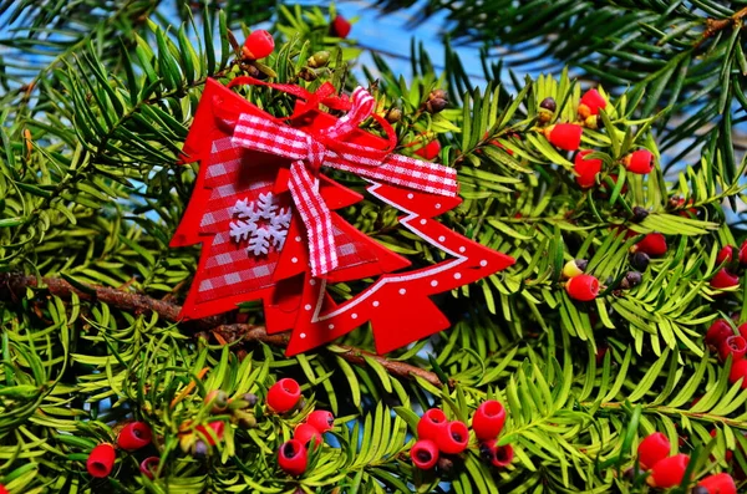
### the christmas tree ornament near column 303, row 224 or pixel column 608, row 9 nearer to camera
the christmas tree ornament near column 303, row 224

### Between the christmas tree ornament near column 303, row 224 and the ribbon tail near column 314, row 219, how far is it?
about 0.3 inches

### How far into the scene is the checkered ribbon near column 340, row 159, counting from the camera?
about 16.3 inches

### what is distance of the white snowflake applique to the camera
about 16.6 inches

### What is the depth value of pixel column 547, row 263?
about 16.8 inches

